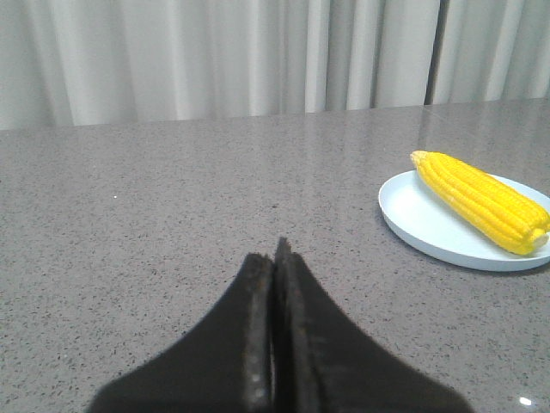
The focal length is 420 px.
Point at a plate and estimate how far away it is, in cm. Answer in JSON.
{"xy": [415, 212], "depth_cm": 45.8}
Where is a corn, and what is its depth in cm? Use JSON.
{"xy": [510, 218], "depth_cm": 38.6}
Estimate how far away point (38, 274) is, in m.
0.376
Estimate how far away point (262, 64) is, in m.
0.738
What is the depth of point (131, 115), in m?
0.755
